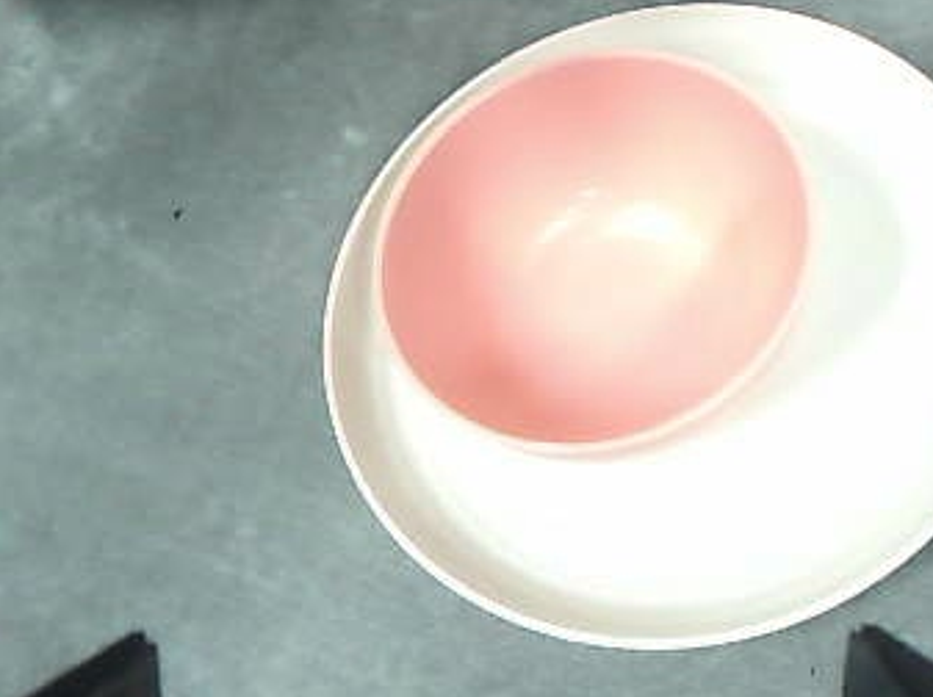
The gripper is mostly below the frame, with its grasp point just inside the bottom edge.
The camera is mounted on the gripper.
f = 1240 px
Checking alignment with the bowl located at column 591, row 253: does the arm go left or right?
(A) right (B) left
(A)
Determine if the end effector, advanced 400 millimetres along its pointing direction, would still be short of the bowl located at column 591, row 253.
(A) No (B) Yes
(A)
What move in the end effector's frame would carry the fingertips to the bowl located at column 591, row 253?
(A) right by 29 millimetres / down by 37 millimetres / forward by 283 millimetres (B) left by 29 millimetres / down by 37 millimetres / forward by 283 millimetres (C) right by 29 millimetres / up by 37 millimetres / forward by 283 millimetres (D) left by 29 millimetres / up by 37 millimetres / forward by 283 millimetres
(A)
